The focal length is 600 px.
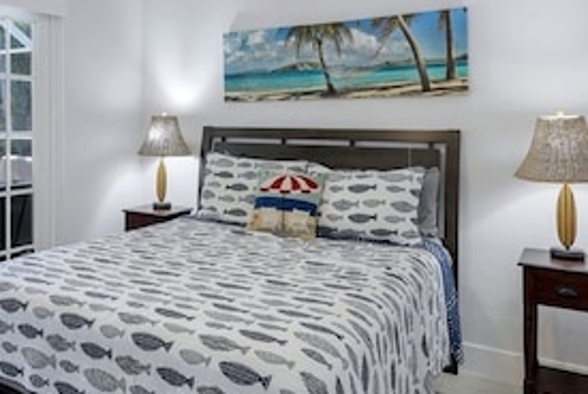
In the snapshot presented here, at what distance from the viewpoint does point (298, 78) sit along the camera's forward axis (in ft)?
12.7

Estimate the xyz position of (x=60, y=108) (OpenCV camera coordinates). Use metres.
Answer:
(-1.53, -0.58, 3.66)

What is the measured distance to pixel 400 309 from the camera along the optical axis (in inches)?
95.8

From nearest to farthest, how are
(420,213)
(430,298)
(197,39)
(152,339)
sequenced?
(152,339) < (430,298) < (420,213) < (197,39)

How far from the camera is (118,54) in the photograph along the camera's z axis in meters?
4.13

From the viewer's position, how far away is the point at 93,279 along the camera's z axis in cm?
224

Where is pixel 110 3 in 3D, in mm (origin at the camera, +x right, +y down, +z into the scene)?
(-1315, -1387, 3991)

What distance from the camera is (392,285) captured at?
8.27ft

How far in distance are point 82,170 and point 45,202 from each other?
351 millimetres

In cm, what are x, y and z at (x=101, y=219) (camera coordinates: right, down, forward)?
(-138, 16, 413)

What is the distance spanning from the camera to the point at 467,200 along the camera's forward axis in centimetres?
358

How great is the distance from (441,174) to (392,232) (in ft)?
1.86

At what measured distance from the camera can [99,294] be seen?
6.82ft

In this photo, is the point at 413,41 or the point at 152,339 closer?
the point at 152,339

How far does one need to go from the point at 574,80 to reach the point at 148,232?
232 centimetres

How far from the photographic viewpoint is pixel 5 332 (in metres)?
2.05

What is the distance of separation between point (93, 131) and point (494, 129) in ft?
8.17

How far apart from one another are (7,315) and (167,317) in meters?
0.63

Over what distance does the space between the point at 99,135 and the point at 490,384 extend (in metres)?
2.77

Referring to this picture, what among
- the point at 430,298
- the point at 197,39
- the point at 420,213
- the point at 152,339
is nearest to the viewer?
the point at 152,339

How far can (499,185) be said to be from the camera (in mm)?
3513

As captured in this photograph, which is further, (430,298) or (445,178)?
(445,178)

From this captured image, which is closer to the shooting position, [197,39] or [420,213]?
[420,213]
